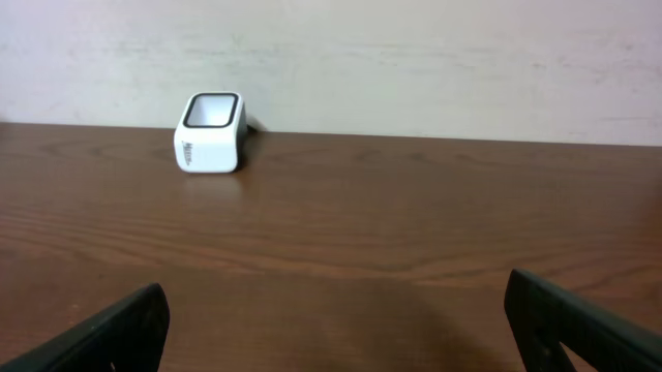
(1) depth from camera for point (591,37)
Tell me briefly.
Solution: Roughly 489 mm from the viewpoint.
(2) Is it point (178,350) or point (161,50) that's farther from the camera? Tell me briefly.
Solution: My answer is point (161,50).
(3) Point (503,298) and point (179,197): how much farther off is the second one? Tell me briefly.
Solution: Roughly 139 mm farther from the camera.
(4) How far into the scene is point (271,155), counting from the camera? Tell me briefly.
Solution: About 534 mm.
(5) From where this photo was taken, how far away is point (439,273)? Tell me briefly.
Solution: About 319 mm from the camera.
